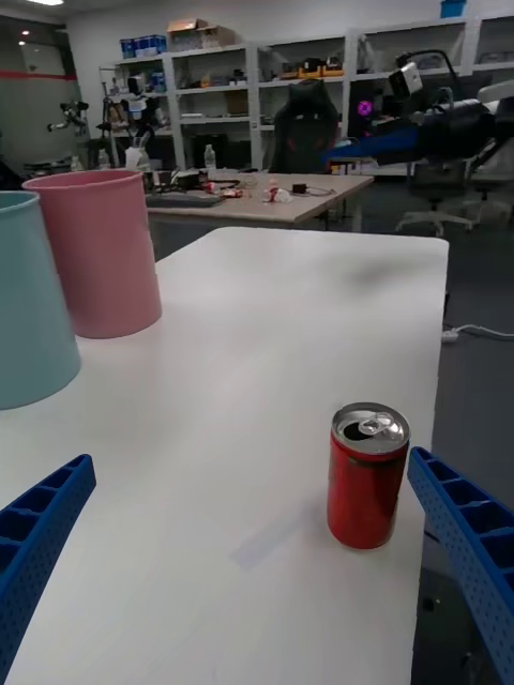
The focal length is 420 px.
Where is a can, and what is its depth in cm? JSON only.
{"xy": [368, 453], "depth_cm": 26.6}
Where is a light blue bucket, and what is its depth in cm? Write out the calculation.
Position in the image: (38, 348)
Endpoints: (40, 209), (40, 398)
Apparent span = 398 - 209 = 189 px
True span: about 22.3 cm
Depth = focal length * true span / apparent span = 420 * 22.3 / 189 = 49.6 cm
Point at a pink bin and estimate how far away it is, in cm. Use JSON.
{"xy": [101, 241], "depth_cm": 56.7}
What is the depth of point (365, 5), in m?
5.537
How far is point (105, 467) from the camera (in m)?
0.408
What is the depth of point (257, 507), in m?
0.358
